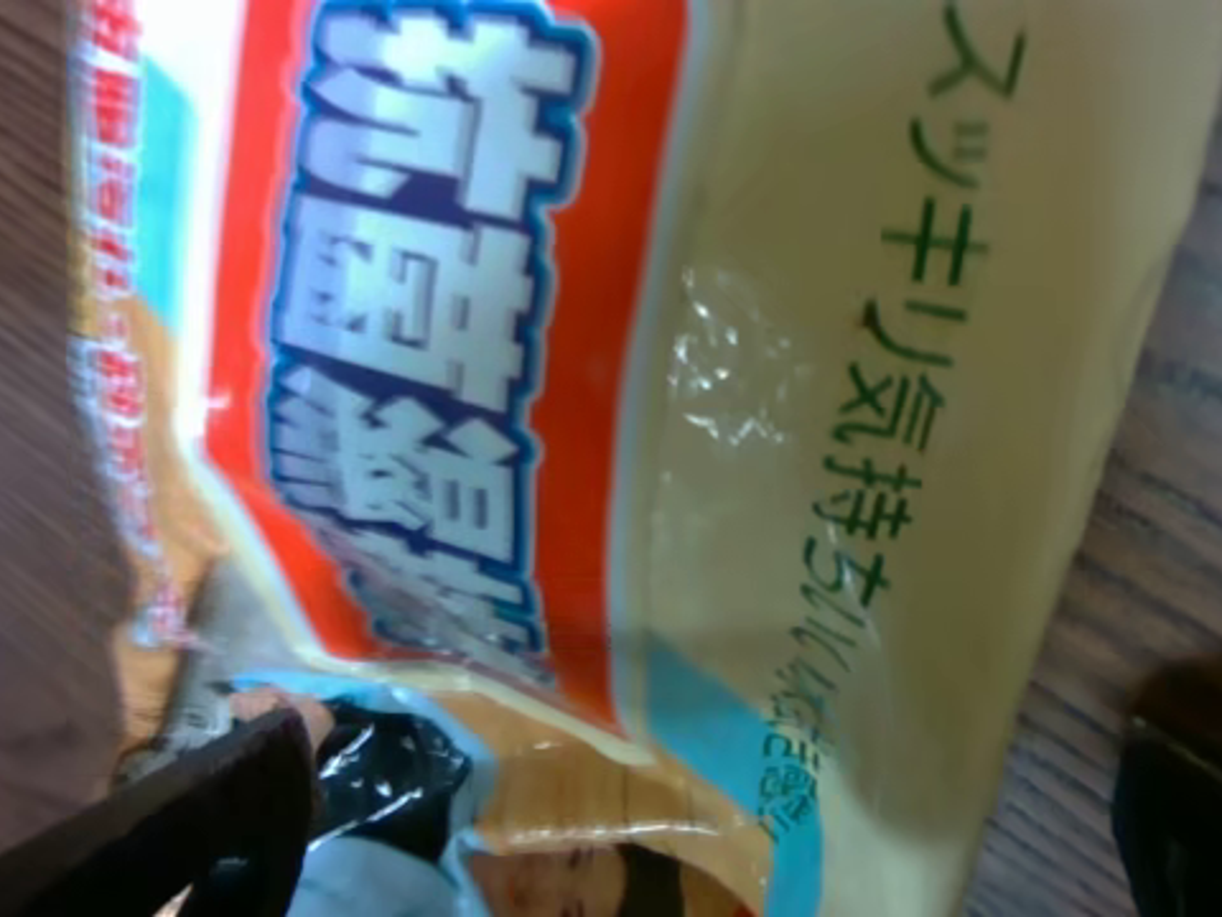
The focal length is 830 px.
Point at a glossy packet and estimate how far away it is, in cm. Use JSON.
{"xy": [612, 309], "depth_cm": 6.5}
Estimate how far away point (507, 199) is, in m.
0.065
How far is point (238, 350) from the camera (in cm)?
7.8
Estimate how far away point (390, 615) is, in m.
0.094
